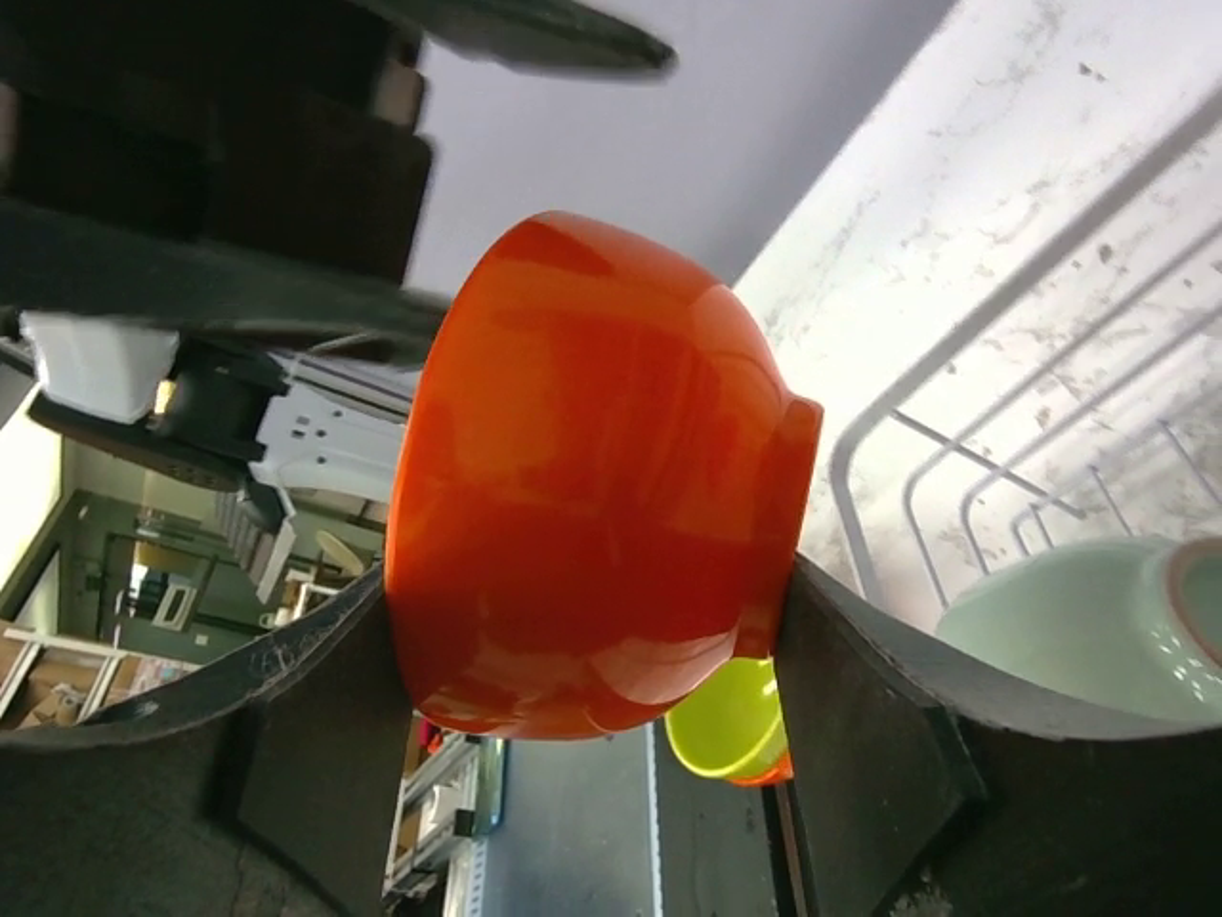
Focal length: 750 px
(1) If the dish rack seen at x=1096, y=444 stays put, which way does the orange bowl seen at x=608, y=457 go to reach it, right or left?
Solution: right
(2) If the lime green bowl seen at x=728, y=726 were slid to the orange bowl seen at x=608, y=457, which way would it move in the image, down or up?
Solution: up
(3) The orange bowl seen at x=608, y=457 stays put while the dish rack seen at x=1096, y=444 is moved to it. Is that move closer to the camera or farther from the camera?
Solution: closer
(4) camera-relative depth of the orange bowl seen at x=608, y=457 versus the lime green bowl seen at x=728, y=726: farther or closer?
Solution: closer
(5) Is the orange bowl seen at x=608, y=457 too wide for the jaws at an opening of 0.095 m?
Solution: No.
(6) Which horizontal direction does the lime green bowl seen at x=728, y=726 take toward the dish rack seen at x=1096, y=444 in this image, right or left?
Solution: right
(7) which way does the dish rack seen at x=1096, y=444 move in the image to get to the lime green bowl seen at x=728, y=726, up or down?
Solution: down
